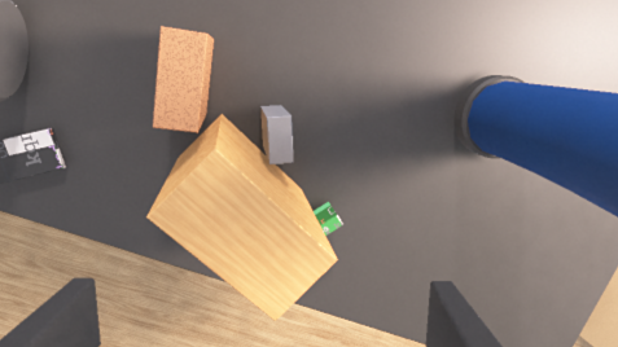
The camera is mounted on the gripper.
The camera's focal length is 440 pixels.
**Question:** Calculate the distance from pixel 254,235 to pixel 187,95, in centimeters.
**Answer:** 11 centimeters

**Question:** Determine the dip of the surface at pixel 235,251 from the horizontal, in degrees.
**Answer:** 0 deg

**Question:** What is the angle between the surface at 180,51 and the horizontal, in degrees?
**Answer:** 0 deg

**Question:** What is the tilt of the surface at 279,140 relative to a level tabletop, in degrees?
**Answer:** 0 deg

